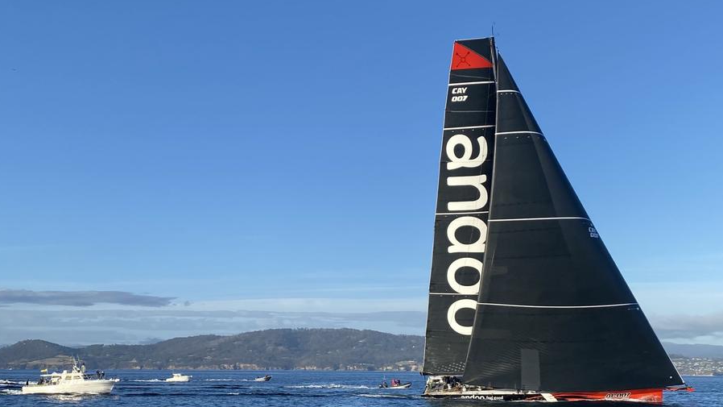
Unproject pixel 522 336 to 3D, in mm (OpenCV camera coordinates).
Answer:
(10349, 8505, 56034)

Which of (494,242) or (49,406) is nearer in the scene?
(494,242)

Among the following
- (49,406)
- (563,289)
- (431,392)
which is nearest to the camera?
(563,289)

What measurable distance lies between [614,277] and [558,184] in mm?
6919

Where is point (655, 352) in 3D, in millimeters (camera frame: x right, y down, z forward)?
(18774, 9485, 55980)

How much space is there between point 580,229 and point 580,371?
8994 mm

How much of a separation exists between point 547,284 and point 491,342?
5.25 meters

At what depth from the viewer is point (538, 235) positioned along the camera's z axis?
2230 inches

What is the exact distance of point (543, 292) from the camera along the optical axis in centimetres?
5589

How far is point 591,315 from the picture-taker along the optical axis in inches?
2170

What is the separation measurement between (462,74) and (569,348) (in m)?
22.0

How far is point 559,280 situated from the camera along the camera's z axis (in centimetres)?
5569

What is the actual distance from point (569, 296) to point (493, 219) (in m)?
6.96

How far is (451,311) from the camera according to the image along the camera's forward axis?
63745 mm

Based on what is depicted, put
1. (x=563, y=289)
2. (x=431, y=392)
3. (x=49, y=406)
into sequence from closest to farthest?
(x=563, y=289) < (x=431, y=392) < (x=49, y=406)

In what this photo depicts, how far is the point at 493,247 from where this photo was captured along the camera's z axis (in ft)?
189

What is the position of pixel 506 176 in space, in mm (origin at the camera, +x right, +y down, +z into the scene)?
(9683, -1781, 57769)

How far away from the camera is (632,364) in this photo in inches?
2193

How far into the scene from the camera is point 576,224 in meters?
56.6

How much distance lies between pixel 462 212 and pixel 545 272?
10.1 metres

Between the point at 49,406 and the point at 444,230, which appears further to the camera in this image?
the point at 49,406

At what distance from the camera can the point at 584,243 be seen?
185ft
